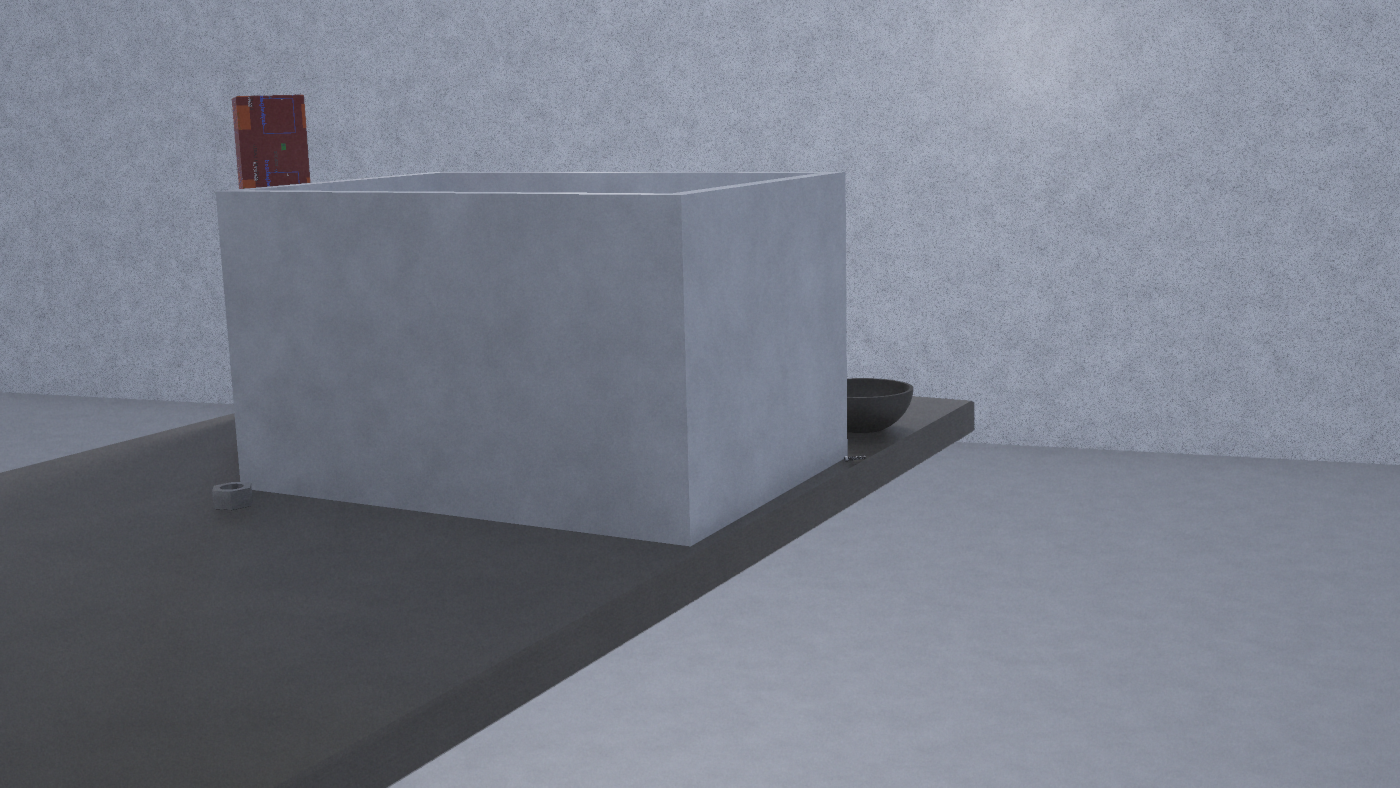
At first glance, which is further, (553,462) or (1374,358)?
(1374,358)

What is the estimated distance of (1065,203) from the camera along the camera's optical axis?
410.9cm

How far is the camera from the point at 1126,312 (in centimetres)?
410.9

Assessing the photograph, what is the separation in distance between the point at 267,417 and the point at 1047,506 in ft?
9.18

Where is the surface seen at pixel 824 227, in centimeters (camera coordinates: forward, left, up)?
(110.8, -9.1, 12.2)

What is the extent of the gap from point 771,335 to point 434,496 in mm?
257

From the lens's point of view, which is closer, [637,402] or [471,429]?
[637,402]

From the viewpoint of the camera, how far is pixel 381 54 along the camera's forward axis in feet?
15.48

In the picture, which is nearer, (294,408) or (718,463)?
(718,463)

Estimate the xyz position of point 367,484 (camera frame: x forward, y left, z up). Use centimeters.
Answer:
(107.0, 23.5, -6.4)

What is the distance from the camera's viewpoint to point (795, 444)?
1088 mm

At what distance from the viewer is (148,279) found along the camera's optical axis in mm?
5180

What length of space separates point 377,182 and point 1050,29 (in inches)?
124.50

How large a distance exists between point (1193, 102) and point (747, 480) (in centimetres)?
329.2

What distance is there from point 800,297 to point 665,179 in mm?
182

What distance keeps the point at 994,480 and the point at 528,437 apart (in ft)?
9.96

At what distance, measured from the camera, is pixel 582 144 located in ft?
14.93

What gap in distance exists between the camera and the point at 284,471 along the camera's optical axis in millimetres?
1105

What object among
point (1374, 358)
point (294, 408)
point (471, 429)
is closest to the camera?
point (471, 429)

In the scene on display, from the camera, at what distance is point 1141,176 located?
158.64 inches

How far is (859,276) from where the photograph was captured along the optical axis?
14.239 ft

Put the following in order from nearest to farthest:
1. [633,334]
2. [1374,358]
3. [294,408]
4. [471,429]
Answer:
[633,334]
[471,429]
[294,408]
[1374,358]

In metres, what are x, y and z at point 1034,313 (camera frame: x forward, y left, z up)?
(4.193, -0.927, 0.223)
